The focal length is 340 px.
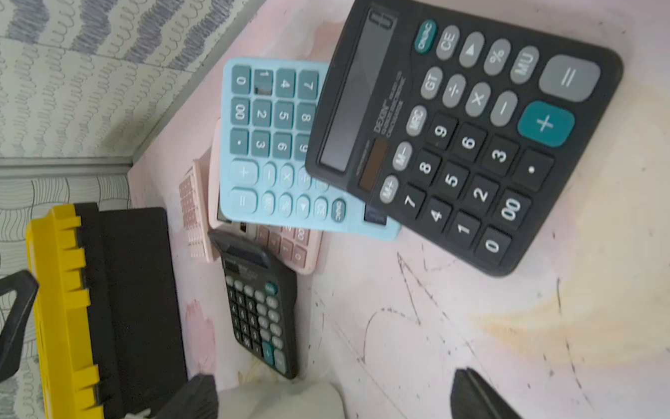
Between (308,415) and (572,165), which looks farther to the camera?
(308,415)

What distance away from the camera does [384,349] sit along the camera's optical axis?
27.8 centimetres

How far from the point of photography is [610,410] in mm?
177

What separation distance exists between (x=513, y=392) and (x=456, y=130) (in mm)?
152

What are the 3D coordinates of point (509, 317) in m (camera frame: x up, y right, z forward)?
(-0.060, 0.105, 0.207)

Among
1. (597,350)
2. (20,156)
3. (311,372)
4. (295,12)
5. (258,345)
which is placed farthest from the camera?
(20,156)

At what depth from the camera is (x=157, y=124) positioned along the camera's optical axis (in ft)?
2.082

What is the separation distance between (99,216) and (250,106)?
0.392 meters

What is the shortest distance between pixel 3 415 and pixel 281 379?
55.8 cm

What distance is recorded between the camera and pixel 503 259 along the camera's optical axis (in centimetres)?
18.6

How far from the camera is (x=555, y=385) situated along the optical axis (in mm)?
193

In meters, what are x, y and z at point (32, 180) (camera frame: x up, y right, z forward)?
(0.054, -0.607, 0.664)

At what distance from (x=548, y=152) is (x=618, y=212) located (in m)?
0.042

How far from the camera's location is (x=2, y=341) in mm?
231

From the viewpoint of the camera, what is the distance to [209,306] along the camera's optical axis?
503 mm

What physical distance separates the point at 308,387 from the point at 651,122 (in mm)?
302

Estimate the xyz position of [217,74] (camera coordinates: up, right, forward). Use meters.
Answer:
(0.162, -0.152, 0.427)

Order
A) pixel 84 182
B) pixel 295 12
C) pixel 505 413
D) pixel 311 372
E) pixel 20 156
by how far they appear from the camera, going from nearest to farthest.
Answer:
1. pixel 505 413
2. pixel 295 12
3. pixel 311 372
4. pixel 20 156
5. pixel 84 182

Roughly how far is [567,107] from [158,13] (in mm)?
417

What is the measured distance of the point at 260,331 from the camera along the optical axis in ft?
1.208

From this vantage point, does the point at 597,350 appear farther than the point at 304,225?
No

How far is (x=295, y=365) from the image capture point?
350 millimetres

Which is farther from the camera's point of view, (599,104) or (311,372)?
(311,372)
